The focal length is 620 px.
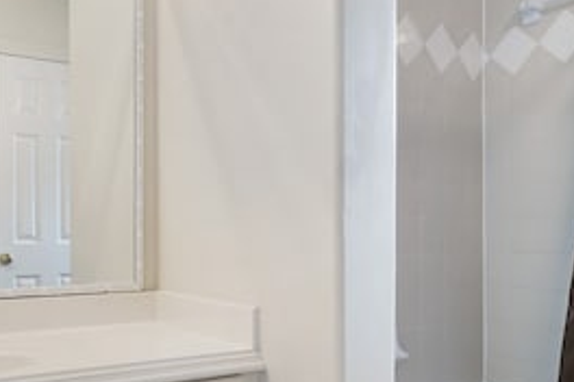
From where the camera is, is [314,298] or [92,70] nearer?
[314,298]

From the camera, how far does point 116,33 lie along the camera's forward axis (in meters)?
1.89

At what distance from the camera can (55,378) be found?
1166mm

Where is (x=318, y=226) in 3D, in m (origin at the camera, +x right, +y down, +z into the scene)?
(0.06, 0.08, 1.37)

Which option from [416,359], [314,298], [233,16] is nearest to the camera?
[314,298]

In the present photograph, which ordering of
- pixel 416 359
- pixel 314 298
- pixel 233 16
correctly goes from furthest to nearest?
1. pixel 416 359
2. pixel 233 16
3. pixel 314 298

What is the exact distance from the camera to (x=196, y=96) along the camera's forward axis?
1754mm

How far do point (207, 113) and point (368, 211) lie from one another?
58cm

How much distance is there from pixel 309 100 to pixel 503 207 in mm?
1840

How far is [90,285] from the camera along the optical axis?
69.8 inches

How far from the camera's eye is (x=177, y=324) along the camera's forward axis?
177 centimetres

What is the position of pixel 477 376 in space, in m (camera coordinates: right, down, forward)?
(0.84, 0.85, 2.95)

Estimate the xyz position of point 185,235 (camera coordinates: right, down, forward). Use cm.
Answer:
(-30, 13, 179)

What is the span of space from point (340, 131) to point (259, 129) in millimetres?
257

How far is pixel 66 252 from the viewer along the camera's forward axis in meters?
1.74

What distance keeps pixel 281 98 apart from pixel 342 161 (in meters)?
0.24

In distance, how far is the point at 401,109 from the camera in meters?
2.75

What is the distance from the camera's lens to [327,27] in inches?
53.5

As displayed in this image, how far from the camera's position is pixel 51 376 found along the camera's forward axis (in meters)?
1.16

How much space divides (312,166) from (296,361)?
443mm

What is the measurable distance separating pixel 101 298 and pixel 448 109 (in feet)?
6.01

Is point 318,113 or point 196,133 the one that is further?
point 196,133

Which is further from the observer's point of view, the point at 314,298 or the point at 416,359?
the point at 416,359
